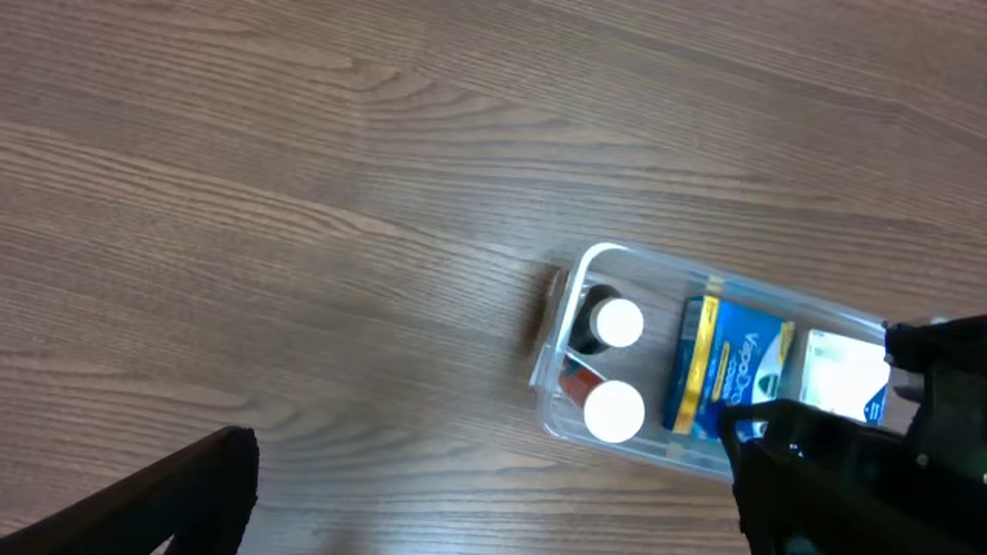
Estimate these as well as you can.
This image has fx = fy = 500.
**What's the forward offset of the container at (551, 353) from the fingertips along the tool axis in millimeters? A rough figure will do. Write numbers in words.**
one hundred ninety-five millimetres

**Does the end effector have to travel left to line up with the container at (551, 353)?**
no

